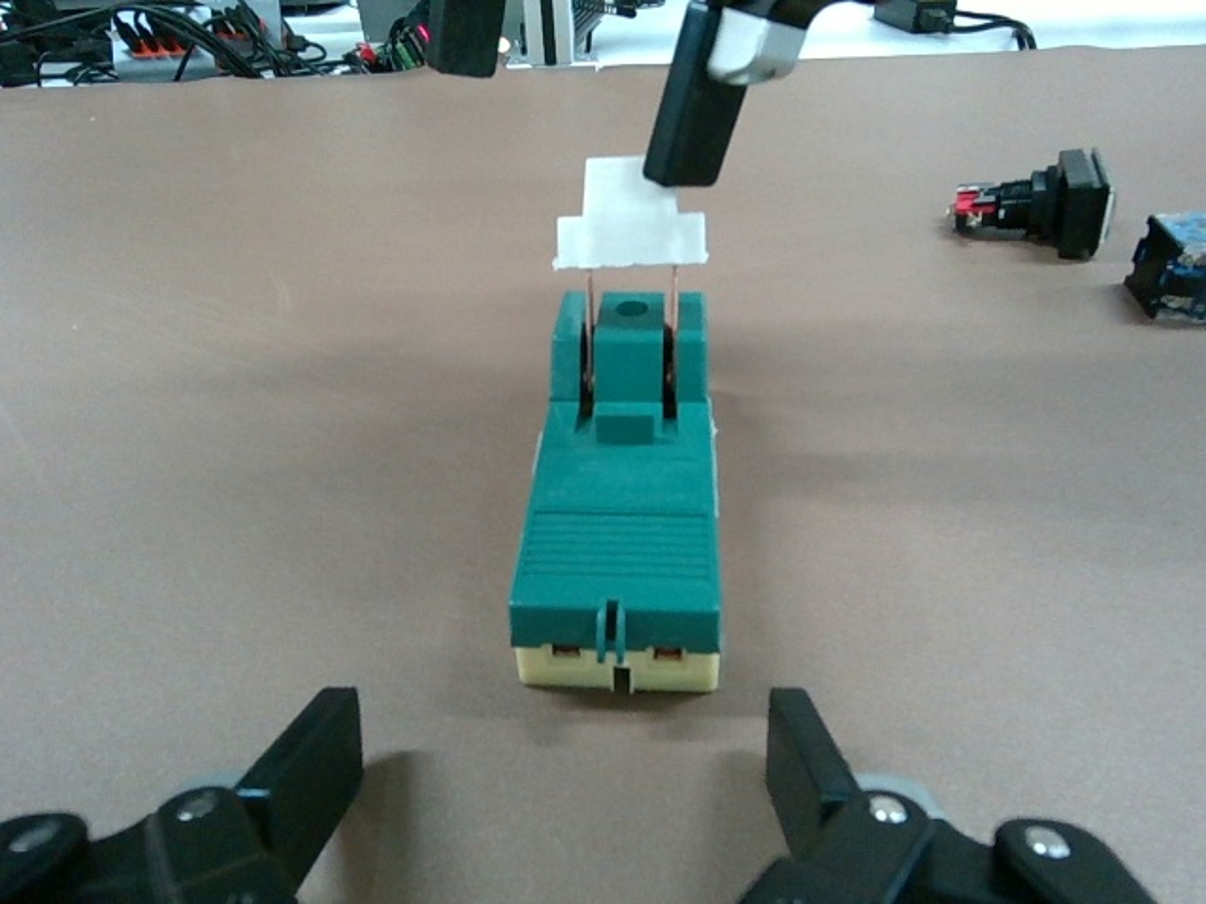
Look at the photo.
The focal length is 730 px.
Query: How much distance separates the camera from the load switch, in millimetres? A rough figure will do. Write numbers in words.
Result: one hundred sixty-seven millimetres
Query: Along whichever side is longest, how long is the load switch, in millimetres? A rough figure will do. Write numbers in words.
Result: one hundred forty-two millimetres
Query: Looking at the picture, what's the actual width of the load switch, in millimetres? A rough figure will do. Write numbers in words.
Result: forty-three millimetres
